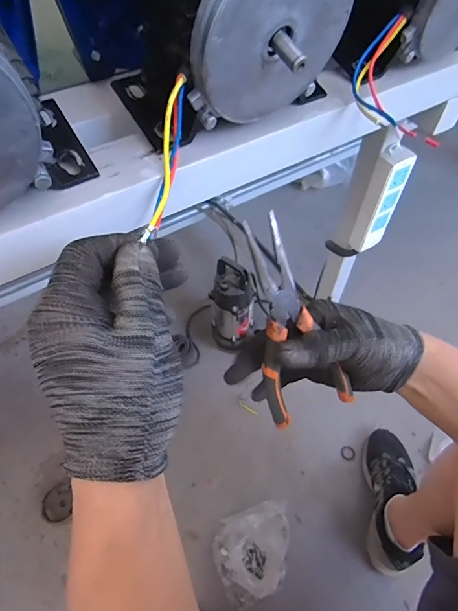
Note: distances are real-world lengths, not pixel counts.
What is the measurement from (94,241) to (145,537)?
0.543 feet

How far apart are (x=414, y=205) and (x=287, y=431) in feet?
2.503

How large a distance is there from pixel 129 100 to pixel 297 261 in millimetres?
1131

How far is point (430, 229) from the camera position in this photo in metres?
1.111

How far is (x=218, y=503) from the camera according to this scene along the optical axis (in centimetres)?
81.5

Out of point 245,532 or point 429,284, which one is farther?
point 429,284

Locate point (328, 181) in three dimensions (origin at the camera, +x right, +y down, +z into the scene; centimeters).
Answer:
(35.6, -44.2, 136.7)

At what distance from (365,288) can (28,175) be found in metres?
1.057

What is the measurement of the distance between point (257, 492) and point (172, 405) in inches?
29.02

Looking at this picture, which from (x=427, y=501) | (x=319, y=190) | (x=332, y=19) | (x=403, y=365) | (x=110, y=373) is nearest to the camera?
(x=110, y=373)

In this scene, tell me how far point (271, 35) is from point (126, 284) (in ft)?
0.624

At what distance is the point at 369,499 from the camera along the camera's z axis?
2.673 ft

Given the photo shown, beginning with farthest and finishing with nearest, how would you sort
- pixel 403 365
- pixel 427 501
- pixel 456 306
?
pixel 456 306, pixel 427 501, pixel 403 365

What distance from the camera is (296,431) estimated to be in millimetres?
878

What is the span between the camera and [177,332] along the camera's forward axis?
3.350ft

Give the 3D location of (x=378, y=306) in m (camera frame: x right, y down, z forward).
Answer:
(0.460, 0.006, 1.146)

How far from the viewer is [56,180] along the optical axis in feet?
0.901

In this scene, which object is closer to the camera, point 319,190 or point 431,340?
point 431,340

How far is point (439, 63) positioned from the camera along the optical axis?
0.378 m

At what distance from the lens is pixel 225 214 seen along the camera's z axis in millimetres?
1094

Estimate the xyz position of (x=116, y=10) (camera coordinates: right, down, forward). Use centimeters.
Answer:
(-9.5, -24.7, 33.0)

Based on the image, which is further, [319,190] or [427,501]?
[319,190]

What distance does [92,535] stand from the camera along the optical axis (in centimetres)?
18.4
